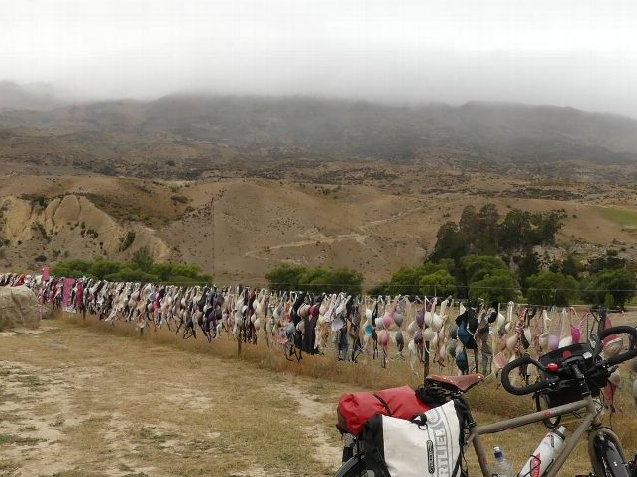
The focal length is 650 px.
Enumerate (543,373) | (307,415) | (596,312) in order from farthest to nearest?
(307,415) > (596,312) > (543,373)

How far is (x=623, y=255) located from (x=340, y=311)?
73.0 metres

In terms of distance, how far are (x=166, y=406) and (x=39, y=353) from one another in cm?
637

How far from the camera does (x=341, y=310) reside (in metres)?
10.6

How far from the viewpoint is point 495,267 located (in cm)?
4935

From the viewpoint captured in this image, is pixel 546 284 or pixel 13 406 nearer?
pixel 13 406

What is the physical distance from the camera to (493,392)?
8.68 meters

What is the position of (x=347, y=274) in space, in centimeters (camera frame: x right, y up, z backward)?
(199, -257, -4437)

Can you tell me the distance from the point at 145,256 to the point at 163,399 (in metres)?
66.3

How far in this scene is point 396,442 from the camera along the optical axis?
3.07 meters

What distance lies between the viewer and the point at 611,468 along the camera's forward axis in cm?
357

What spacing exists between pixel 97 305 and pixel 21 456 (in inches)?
546

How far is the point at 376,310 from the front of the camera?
34.5ft

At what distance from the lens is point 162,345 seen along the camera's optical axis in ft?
51.6

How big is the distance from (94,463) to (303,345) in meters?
5.32

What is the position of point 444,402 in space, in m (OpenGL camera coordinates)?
(0.68, -0.89, -3.41)

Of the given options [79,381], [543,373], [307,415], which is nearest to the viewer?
[543,373]

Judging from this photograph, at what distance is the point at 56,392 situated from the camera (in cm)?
954

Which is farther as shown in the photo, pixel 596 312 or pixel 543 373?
pixel 596 312

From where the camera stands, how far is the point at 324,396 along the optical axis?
9.77 meters

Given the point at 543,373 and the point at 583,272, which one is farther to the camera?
the point at 583,272

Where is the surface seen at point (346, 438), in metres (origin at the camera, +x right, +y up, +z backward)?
(0.15, -1.07, -3.37)

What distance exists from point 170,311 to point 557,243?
6790 centimetres
